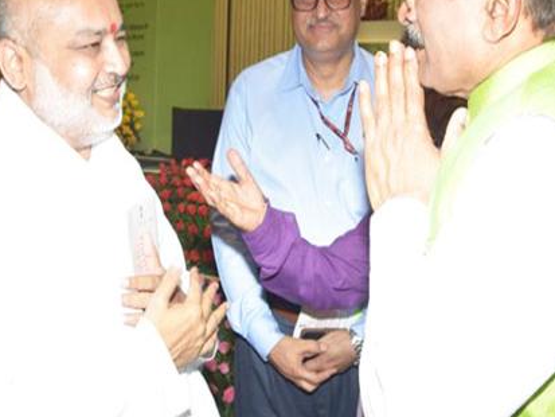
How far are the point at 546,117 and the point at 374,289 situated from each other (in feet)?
1.03

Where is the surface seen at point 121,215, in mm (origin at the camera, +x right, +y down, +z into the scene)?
(-307, 14, 1680)

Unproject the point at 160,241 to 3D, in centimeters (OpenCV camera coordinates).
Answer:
(-26, 7, 189)

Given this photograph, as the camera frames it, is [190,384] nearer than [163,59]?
Yes

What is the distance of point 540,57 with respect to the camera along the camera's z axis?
3.94 feet

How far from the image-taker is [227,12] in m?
11.9

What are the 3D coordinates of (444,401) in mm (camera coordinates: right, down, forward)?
(199, 230, 1028)

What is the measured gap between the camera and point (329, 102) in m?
2.52

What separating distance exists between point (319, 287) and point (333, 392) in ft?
1.26

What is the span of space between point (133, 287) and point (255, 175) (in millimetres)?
950

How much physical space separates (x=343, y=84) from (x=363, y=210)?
0.41 meters

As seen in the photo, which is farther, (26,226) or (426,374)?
(26,226)

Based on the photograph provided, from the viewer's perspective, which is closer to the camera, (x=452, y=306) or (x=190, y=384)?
(x=452, y=306)

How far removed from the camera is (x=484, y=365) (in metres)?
1.02

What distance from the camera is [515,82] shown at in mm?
1190

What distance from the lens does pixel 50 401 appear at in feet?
4.55

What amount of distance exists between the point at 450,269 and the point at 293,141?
145cm

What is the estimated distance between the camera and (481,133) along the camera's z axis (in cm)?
114

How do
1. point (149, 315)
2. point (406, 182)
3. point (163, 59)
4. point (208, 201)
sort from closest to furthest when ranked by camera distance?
1. point (406, 182)
2. point (149, 315)
3. point (208, 201)
4. point (163, 59)

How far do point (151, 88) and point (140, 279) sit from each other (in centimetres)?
740

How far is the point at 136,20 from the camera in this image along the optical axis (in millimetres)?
8802

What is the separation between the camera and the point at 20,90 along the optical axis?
66.3 inches

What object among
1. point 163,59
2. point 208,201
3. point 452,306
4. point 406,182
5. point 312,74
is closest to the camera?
point 452,306
